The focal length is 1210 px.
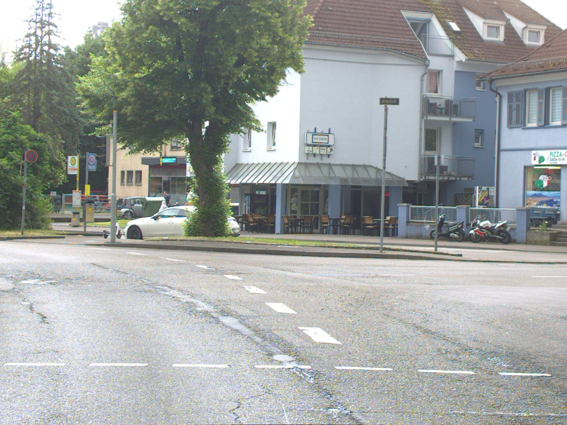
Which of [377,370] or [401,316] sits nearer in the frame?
[377,370]

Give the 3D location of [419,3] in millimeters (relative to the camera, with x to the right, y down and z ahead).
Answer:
(6942, -10607, 61913)

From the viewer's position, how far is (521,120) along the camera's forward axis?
54.1 meters

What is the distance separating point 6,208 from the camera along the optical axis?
4336cm

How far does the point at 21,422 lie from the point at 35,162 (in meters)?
37.3

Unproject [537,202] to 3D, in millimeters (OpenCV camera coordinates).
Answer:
(11095, -454, 53153)

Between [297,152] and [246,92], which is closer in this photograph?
[246,92]

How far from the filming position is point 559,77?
51.5 meters

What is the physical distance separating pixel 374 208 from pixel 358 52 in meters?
8.00

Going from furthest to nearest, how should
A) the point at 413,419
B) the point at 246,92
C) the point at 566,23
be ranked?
the point at 566,23 → the point at 246,92 → the point at 413,419

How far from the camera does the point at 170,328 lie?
13.5 m

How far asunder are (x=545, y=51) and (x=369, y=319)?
50.4 meters

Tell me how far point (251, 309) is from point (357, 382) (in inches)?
241

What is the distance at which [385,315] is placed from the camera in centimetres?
1578

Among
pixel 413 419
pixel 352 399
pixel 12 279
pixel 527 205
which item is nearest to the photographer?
pixel 413 419

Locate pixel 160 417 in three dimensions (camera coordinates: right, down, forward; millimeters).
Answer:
(-824, 1364, 8123)

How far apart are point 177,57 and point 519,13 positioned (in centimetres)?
3130

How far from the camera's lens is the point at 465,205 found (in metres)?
60.6

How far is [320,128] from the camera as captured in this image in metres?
56.6

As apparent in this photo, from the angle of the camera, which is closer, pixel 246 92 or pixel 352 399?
pixel 352 399

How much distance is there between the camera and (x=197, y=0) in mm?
33168

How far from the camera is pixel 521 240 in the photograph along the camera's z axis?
48.7m

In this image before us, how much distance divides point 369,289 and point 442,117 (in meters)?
38.9
